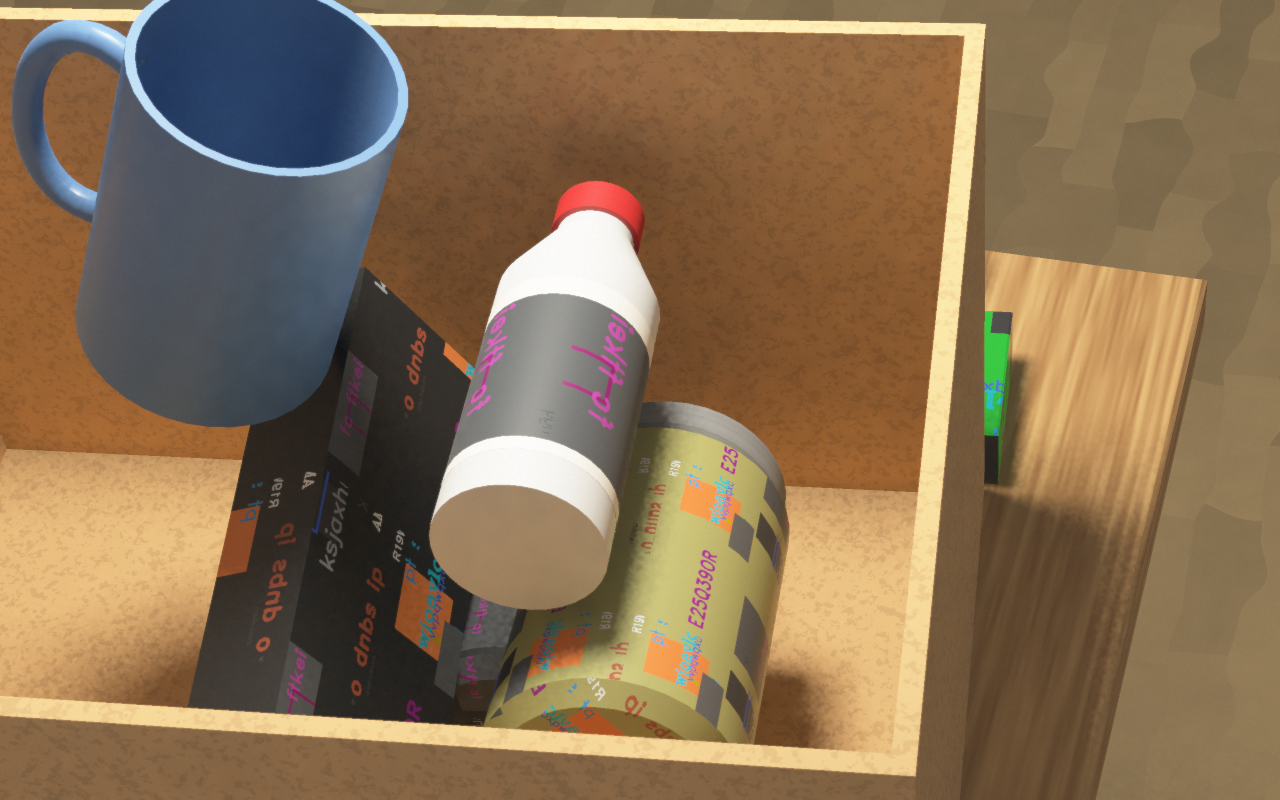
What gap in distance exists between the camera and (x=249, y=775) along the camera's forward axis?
2.179 feet

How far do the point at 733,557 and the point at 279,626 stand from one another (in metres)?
0.14

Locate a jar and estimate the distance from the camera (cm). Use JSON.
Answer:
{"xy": [665, 597], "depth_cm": 78.3}

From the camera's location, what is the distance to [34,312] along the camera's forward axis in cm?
98.4

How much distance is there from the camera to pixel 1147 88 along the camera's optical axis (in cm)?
225.9

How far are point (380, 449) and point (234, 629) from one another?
8.3 cm

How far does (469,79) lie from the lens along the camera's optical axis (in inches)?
34.24

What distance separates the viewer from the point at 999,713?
0.91 m

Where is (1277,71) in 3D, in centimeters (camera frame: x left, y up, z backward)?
(-56.0, 28.9, -225.9)

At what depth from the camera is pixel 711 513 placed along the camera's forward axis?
0.82m

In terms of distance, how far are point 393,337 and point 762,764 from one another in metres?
0.29

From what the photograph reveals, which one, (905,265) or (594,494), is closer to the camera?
(594,494)

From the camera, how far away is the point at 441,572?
0.87m

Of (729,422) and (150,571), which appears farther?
(150,571)

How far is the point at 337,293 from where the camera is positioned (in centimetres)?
79.2

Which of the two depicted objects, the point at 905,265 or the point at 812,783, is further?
the point at 905,265

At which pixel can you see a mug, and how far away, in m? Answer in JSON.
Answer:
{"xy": [208, 231], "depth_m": 0.747}

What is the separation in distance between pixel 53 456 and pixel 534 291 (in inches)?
12.50

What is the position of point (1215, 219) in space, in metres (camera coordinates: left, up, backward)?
(-0.477, 0.150, -2.131)
